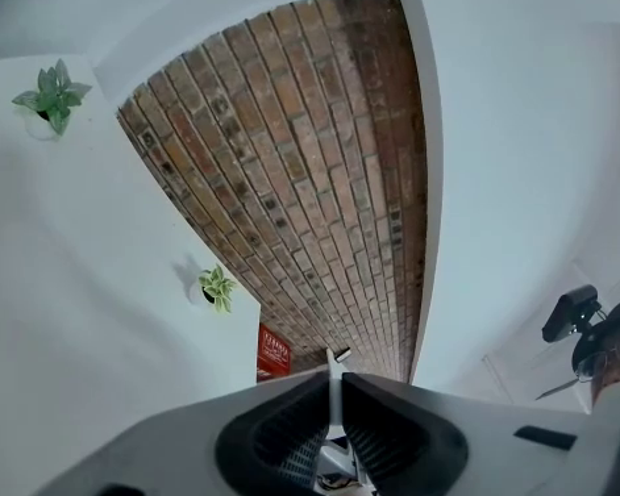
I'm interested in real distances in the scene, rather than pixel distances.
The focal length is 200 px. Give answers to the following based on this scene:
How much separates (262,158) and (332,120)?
224mm

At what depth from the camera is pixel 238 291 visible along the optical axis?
553mm

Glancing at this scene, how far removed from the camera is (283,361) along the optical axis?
1.110 meters

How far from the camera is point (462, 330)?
121.1cm

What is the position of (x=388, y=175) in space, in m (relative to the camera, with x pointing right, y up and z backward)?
(0.260, 0.251, -0.632)

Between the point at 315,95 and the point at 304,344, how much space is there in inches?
51.29

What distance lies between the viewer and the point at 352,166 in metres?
0.608

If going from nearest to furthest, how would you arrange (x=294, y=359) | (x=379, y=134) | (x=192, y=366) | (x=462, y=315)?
(x=192, y=366) → (x=379, y=134) → (x=462, y=315) → (x=294, y=359)

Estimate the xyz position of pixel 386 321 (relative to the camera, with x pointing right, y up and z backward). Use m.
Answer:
(0.507, -0.488, -1.198)

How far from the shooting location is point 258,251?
76.3 centimetres

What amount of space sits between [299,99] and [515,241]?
42.15 inches

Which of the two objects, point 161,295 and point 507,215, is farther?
point 507,215

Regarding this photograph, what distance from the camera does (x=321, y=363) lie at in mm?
1468

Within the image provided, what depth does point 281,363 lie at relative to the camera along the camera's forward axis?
1.079m

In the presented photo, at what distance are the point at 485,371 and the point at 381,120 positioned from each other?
4040 mm

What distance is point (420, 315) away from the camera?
1.116 m

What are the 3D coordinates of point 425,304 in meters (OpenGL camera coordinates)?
(0.643, -0.305, -0.960)

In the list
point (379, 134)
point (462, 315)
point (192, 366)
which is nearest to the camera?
point (192, 366)

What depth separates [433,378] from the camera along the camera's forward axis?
2.209 metres

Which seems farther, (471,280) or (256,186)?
(471,280)

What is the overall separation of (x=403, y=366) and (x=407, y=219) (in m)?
2.081

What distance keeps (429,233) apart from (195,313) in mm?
796

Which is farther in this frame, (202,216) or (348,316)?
(348,316)
